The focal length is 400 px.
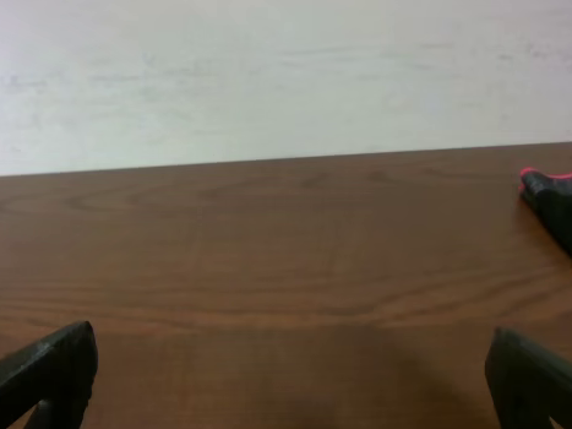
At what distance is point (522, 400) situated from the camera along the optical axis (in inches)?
3.23

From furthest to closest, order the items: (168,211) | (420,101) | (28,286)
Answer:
(420,101)
(168,211)
(28,286)

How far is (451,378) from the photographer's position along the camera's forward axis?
270mm

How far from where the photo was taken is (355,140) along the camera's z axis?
23.40 inches

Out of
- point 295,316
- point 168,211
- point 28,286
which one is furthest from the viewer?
point 168,211

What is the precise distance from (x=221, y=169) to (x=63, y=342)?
525 millimetres

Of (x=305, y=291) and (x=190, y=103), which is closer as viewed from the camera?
(x=305, y=291)

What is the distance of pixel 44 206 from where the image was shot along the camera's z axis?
21.41 inches

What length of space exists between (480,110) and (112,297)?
52.9cm

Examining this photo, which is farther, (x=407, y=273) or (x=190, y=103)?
(x=190, y=103)

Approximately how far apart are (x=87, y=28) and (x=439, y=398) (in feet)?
1.957

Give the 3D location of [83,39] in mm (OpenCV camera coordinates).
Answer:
(-279, -241, 547)

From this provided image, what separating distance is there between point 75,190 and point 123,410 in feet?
1.309

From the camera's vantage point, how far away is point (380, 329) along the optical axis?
12.32 inches

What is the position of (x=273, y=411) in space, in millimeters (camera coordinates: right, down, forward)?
(-8, 130, 262)

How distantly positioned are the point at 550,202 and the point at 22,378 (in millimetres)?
468

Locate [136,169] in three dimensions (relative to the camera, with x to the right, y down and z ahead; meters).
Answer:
(-0.234, -0.070, 0.625)

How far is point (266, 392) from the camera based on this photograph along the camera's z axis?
274 mm

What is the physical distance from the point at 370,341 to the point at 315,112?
0.368 meters

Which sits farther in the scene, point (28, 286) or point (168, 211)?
point (168, 211)

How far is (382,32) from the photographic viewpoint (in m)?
0.518

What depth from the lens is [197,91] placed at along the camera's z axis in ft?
1.877

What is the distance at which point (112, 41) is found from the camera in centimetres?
54.5
